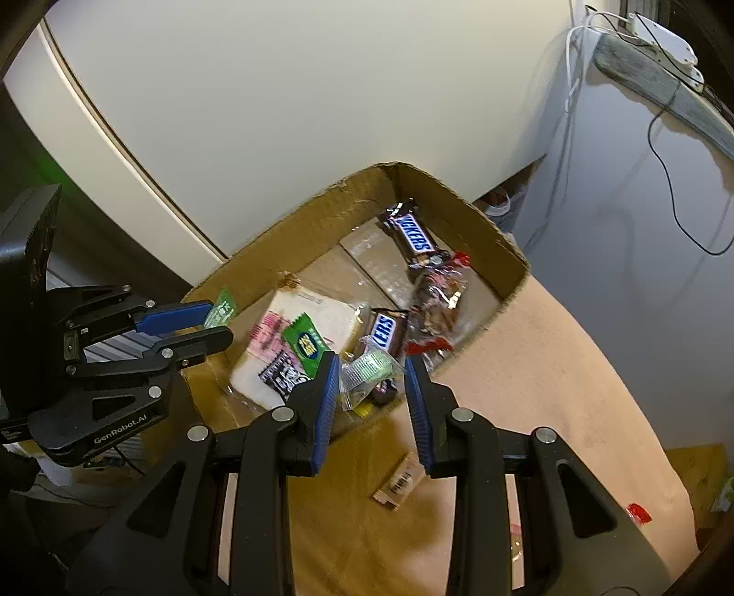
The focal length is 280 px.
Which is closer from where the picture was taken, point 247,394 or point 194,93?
point 194,93

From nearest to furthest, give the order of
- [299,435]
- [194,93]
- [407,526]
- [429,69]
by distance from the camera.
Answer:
1. [299,435]
2. [194,93]
3. [407,526]
4. [429,69]

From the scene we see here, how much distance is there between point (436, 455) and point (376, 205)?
0.247 m

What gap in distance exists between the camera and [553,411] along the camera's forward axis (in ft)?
0.577

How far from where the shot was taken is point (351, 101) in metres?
0.197

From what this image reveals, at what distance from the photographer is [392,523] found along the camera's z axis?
0.162m

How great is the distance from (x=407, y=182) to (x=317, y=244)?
0.104 m

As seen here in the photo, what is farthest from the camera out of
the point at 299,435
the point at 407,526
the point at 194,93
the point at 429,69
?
the point at 429,69

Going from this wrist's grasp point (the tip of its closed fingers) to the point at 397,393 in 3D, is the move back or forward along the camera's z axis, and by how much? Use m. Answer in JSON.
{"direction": "forward", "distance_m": 0.056}

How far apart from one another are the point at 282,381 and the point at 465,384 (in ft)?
0.451

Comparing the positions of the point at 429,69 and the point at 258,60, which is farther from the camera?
the point at 429,69

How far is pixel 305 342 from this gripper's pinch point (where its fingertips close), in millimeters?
76

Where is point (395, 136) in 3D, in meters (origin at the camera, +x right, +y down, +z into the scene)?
(0.027, -0.152, 0.253)

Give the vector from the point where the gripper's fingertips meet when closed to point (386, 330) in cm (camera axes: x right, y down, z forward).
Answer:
(1.3, -0.5, 7.8)

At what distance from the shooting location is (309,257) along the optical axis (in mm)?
268

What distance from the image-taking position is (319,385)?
0.307ft

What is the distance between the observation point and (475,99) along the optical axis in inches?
10.38

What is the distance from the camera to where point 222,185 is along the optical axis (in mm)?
189

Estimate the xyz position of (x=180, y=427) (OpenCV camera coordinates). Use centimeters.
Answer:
(-19.1, 14.2, 21.5)

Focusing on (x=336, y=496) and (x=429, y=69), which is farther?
(x=429, y=69)

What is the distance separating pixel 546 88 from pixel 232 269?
1.701 ft

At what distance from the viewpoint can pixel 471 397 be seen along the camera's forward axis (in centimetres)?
19.7

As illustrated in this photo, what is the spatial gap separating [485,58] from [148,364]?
0.400 metres

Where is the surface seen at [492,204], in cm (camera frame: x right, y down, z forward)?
(27.4, -18.4, 55.7)

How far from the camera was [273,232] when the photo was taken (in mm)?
230

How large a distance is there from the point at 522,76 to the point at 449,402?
1.378ft

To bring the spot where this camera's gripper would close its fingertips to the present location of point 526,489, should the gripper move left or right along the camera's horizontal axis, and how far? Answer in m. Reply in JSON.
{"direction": "right", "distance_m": 0.042}
